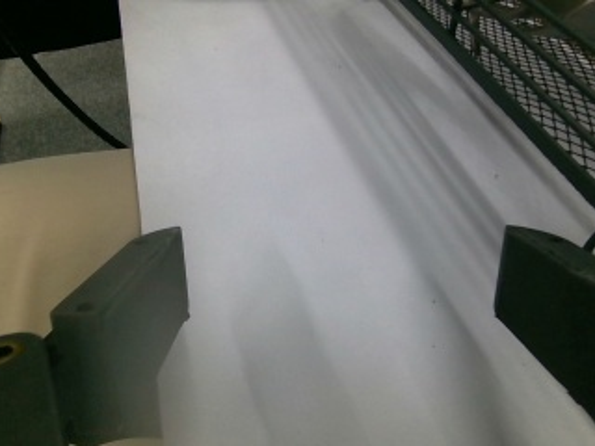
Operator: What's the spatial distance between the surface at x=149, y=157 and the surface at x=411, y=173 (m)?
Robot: 0.106 meters.
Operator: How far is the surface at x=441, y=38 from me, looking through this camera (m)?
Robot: 0.149 meters.
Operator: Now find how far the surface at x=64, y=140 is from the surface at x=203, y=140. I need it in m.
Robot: 1.254 meters.
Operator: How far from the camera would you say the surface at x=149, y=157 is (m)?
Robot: 0.169 meters.
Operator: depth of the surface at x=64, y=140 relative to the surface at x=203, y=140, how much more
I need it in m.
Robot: 1.045 meters.
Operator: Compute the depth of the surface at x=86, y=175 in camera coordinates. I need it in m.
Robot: 0.279 meters.
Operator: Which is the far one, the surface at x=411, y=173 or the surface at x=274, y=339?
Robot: The surface at x=411, y=173.
